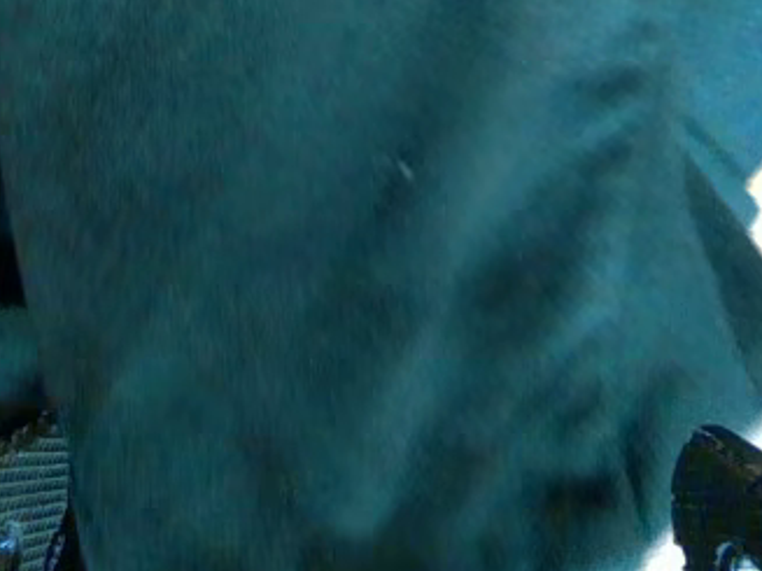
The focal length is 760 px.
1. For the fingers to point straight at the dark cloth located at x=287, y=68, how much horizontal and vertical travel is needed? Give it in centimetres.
Left 1.1 cm / up 4.2 cm
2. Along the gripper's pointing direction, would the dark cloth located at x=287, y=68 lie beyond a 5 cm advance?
No
